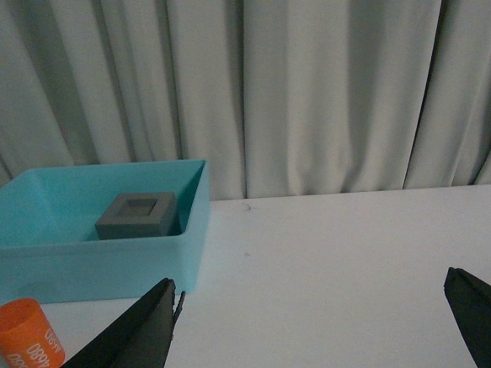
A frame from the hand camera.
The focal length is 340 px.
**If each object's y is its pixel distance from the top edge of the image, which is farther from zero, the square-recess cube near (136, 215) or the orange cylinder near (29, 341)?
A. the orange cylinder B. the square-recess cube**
A.

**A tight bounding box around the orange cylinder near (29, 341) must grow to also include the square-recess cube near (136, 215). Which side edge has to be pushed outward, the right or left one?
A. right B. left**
A.

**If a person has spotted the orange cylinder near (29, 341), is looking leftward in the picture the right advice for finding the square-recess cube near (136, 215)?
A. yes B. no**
B.

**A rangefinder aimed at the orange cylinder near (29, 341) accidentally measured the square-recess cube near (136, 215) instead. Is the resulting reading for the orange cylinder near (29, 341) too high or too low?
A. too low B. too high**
B.

